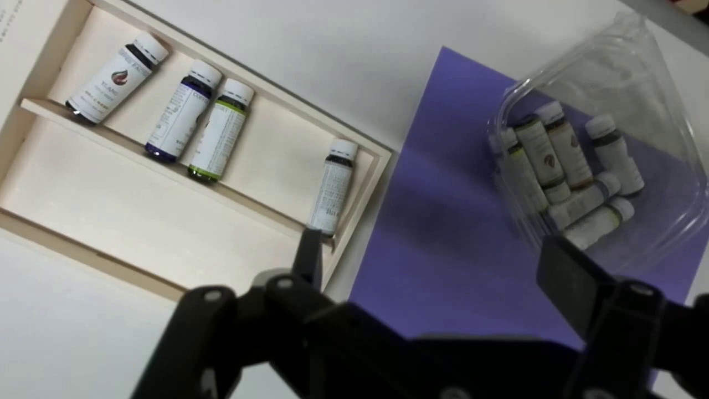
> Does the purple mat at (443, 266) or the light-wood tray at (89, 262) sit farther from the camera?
The purple mat is the farther one.
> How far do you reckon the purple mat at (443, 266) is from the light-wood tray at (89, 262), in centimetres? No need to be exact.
My estimate is 29 centimeters.
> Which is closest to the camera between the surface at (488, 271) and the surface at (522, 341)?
The surface at (522, 341) sits closer.
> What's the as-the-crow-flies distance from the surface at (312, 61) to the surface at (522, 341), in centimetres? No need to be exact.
Roughly 29 centimeters.
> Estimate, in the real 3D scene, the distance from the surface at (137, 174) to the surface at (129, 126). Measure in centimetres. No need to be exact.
The distance is about 4 centimeters.
